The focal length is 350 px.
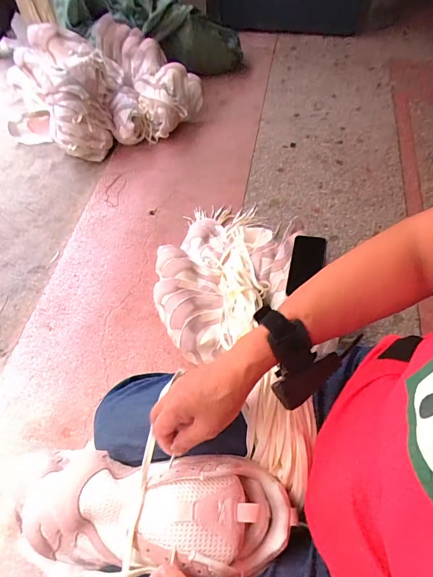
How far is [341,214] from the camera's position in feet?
3.827

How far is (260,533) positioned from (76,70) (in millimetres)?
1273

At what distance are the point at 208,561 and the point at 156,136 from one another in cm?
133.3

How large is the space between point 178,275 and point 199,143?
748 mm

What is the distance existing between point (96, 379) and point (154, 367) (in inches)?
5.69

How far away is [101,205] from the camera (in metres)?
1.181

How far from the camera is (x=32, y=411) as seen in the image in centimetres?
84.3

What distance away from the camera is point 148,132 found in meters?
1.337

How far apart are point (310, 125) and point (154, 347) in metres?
1.090

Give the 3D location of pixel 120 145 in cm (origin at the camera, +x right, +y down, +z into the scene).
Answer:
(-35.7, -53.1, 131.8)

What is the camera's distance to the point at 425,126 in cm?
134.5

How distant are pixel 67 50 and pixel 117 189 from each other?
46.9 cm

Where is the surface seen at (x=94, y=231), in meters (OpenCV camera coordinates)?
(-0.389, -0.183, 1.129)

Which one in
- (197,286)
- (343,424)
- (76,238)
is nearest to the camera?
(343,424)

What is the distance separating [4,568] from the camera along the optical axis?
69.1cm

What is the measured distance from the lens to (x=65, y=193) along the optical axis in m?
1.233

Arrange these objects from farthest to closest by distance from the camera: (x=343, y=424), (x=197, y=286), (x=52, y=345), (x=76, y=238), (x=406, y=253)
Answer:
(x=76, y=238)
(x=52, y=345)
(x=197, y=286)
(x=343, y=424)
(x=406, y=253)

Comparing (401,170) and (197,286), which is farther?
(401,170)

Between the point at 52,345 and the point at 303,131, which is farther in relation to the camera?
the point at 303,131

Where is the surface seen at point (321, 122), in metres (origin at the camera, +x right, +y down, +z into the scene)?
(0.423, -0.671, 1.437)

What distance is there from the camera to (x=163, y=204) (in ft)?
3.954

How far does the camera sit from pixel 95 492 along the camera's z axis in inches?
13.94
